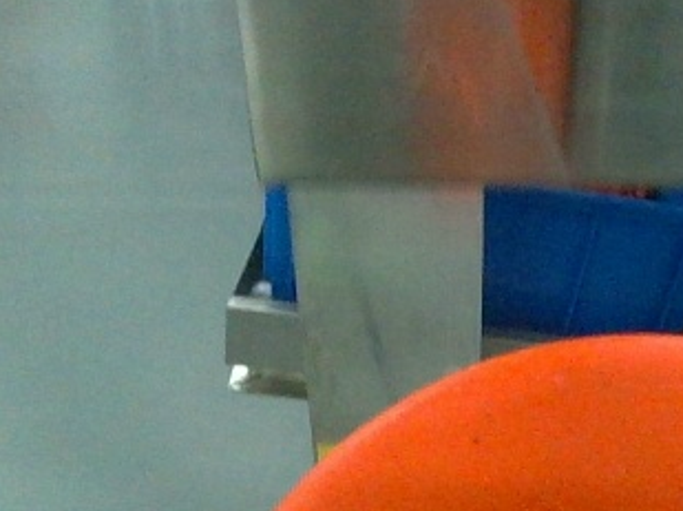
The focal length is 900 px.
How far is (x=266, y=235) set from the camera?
36.36 inches

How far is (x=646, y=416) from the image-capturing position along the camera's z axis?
75 millimetres

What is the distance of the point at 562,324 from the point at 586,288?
0.049 metres

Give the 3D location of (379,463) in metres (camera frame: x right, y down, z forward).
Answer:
(0.003, 0.018, 0.075)

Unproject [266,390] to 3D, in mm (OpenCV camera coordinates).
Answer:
(-78, 142, 949)

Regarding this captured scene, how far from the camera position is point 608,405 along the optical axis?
76 mm

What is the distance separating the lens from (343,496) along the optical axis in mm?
74

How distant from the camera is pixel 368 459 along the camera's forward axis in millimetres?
76

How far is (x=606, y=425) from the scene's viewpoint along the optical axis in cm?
7.4

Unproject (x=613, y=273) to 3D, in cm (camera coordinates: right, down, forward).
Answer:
(27.9, 1.7, 89.5)

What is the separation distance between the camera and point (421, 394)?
0.264 feet

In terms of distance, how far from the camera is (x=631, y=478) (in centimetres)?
7.1

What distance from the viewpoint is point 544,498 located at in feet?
0.232
